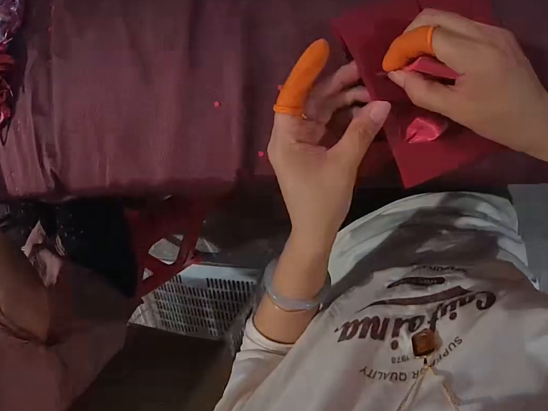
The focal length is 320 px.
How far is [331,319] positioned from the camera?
11.82 inches

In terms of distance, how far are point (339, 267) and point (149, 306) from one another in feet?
4.164

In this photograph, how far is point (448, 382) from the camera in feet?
0.558

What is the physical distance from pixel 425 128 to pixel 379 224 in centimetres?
25.4

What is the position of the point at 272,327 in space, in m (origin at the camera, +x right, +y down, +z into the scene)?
(-0.002, 0.130, 0.327)

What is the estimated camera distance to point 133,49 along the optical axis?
28.1cm

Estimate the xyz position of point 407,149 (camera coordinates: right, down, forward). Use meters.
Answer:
(0.099, -0.042, 0.224)

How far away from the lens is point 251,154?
0.917ft

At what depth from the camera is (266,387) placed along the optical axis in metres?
0.259

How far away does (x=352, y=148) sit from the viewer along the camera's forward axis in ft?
0.701

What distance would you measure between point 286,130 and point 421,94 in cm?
9.5

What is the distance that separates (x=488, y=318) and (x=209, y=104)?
0.960ft

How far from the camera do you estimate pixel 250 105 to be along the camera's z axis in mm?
263

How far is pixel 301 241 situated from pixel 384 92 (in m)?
0.132

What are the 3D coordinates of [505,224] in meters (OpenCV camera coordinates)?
(0.329, 0.027, 0.372)

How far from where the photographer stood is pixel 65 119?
1.087ft

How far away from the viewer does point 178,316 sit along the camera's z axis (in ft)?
4.548
